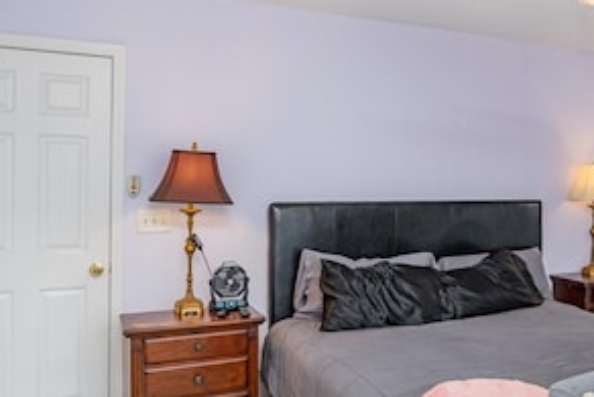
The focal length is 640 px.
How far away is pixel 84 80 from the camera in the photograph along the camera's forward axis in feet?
11.8

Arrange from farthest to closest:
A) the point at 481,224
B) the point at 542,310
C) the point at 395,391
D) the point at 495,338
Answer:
the point at 481,224, the point at 542,310, the point at 495,338, the point at 395,391

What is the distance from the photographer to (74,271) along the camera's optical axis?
3619 mm

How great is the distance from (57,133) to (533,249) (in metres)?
2.92

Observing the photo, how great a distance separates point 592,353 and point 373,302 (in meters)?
1.16

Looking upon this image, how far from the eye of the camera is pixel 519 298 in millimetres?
3560

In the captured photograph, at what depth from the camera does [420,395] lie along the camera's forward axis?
2.26 m

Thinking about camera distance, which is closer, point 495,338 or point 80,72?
point 495,338

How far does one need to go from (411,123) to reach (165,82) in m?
1.51

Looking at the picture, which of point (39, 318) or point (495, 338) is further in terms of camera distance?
point (39, 318)

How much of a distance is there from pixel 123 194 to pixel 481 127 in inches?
90.8

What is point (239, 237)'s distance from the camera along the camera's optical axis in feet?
12.5

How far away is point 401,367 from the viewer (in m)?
2.58

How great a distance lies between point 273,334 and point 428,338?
952 mm

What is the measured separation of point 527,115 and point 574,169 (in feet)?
1.91

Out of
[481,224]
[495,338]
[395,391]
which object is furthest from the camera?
[481,224]

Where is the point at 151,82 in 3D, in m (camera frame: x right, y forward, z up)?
(-0.74, 3.69, 0.62)

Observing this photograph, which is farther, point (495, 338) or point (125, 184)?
point (125, 184)

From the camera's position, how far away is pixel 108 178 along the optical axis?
3636mm

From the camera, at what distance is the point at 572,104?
4493 millimetres

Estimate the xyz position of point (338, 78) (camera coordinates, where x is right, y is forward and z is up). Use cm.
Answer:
(27, 397, 74)

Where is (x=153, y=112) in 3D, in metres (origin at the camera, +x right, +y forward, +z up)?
(-0.73, 3.69, 0.46)

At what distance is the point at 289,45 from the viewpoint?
388cm
